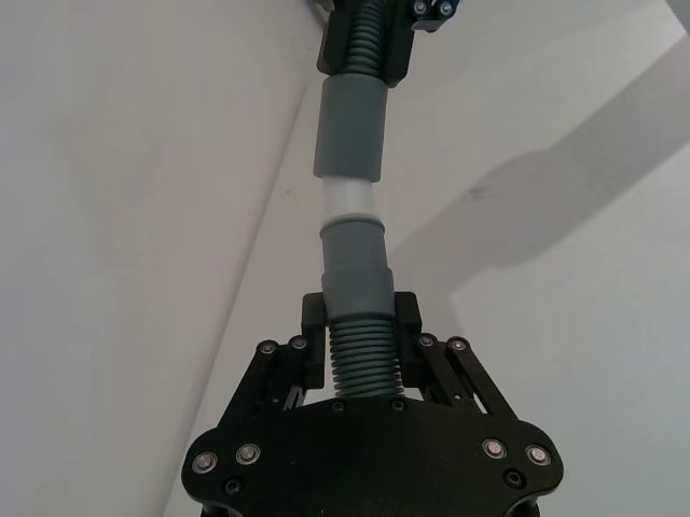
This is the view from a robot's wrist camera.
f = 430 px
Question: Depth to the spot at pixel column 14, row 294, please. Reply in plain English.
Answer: It's 305 mm away.

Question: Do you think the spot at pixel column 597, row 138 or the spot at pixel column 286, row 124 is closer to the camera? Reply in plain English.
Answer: It looks like the spot at pixel column 597, row 138 is nearer.

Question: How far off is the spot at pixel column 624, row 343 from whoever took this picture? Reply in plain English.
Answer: Roughly 272 mm.

